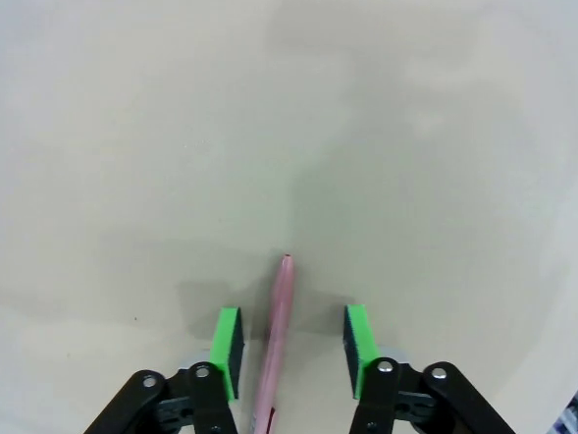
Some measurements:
Question: Compared with the pink pen at x=274, y=346, is the spot at pixel x=503, y=32 farther from the camera?
Options: No | Yes
Answer: No

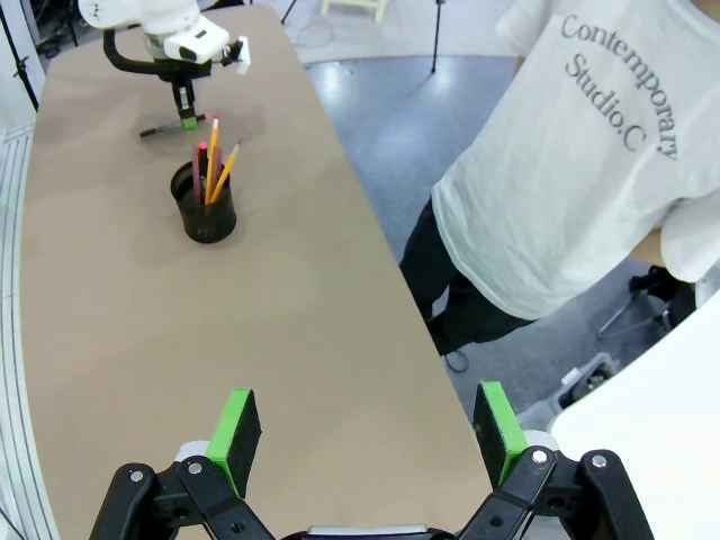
Question: Compared with the holder at x=204, y=208, is the spot at pixel x=594, y=341 farther from the camera?
Options: No | Yes
Answer: Yes

